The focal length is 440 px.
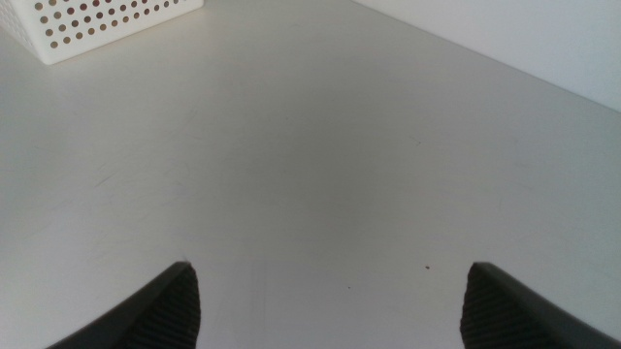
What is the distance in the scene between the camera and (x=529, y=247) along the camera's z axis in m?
0.376

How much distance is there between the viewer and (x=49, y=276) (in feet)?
1.108

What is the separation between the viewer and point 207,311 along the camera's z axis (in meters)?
0.324

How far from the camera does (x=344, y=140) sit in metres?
0.464

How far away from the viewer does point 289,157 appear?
1.457ft

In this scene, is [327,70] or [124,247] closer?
[124,247]

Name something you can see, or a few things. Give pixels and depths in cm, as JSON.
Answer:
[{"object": "dustbin", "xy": [107, 19], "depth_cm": 55.5}]

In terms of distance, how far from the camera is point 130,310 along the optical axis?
0.291ft

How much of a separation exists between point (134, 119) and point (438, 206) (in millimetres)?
328

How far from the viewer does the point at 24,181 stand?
0.406 meters

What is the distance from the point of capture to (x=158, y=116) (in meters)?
0.482

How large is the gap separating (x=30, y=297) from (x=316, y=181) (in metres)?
0.250

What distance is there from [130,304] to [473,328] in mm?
83

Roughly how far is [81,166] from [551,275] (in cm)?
43.0

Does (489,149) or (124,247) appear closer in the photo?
(124,247)

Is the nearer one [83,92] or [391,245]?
[391,245]

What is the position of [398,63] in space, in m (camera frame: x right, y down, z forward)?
(0.122, -0.147, 0.568)

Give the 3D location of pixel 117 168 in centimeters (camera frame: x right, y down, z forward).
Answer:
(-17.9, -0.8, 42.3)
